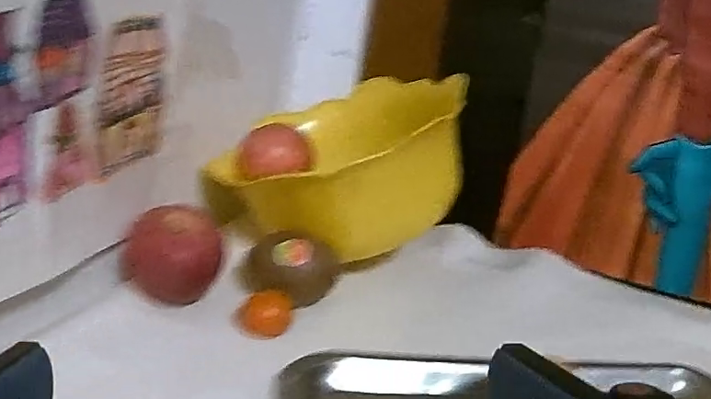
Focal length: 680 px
Prompt: Which horizontal direction does the yellow bowl at x=384, y=182 take toward the apple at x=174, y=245 in this image, right or left?
A) left
B) right
Response: A

Prompt: The yellow bowl at x=384, y=182 is the target. Which way does the small orange fruit at x=266, y=315 have to move in the image to reach it, right or left?
A) left
B) right
Response: B

Prompt: Hey, can you tell me if the apple is narrower than 20 centimeters?
A) No
B) Yes
Response: B

Prompt: If someone slid the small orange fruit at x=266, y=315 over to the yellow bowl at x=384, y=182, would it travel up or down in the frame?
A) up
B) down
Response: A

